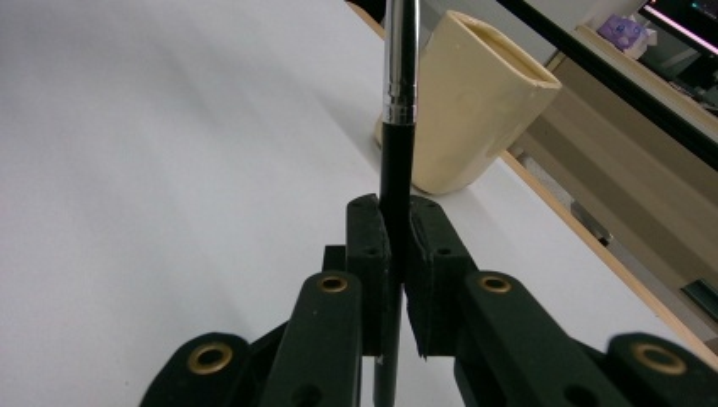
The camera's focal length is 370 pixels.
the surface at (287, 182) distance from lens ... 223 mm
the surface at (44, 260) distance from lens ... 135 mm
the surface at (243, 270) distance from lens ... 170 mm
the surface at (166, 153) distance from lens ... 194 mm
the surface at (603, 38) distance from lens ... 1193 mm
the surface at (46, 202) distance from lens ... 149 mm
